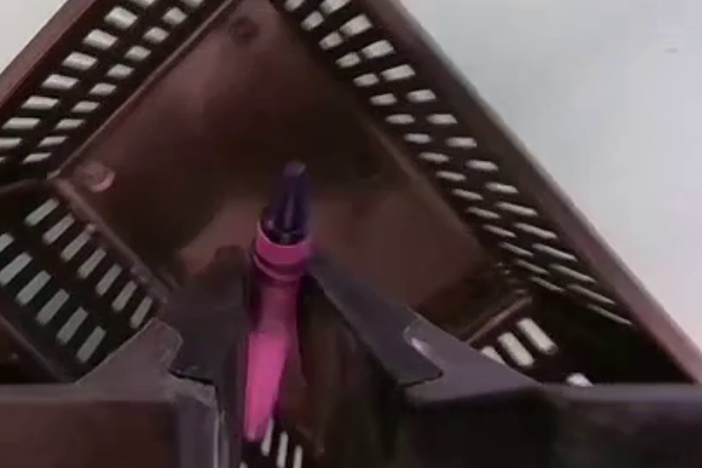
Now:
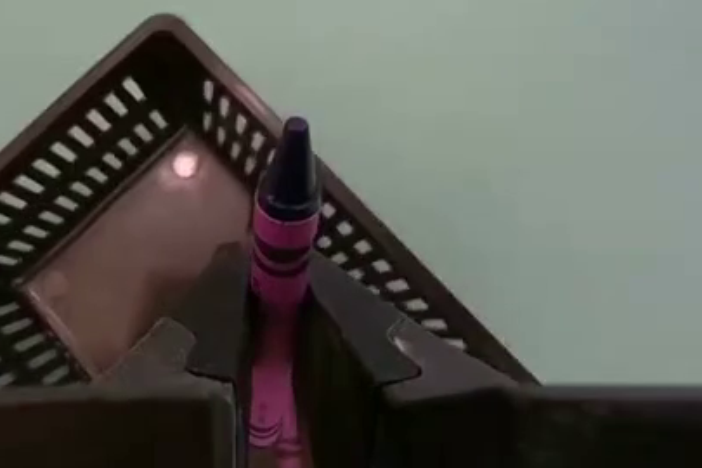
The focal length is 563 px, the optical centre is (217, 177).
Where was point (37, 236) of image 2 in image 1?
[71, 127]
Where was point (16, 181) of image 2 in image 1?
[46, 82]
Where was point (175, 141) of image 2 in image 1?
out of view
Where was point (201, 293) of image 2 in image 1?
on the gripper
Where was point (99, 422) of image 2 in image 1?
on the gripper
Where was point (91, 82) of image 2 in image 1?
out of view
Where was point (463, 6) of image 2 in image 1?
out of view
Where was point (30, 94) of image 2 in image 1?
out of view
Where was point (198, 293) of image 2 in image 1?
on the gripper
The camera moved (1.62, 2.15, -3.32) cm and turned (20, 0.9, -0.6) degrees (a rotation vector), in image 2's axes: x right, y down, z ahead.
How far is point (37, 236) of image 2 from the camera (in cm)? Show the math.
Match in image 1: (71, 127)
Lens distortion: small
With the camera's turn undone = (71, 127) rotated by (-20, -0.9, 0.6) degrees = (56, 326)
Parallax in y = 326 - 236 = 90 px
Pixels from centre = 326 - 177 = 149 px
Depth = (focal length * move down - pixels from centre * move ahead) / parallax = (563 * 2.15 - 149 * (-3.32)) / 90 = (1210.45 - (-494.68)) / 90 = 1705.13 / 90 = 18.9 cm
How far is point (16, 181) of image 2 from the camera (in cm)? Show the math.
Match in image 1: (46, 82)
Lens distortion: small
With the camera's turn undone = (46, 82) rotated by (-20, -0.9, 0.6) degrees = (36, 279)
Parallax in y = 279 - 181 = 98 px
Pixels from centre = 279 - 177 = 102 px
Depth = (focal length * move down - pixels from centre * move ahead) / parallax = (563 * 2.15 - 102 * (-3.32)) / 98 = (1210.45 - (-338.64)) / 98 = 1549.09 / 98 = 15.8 cm
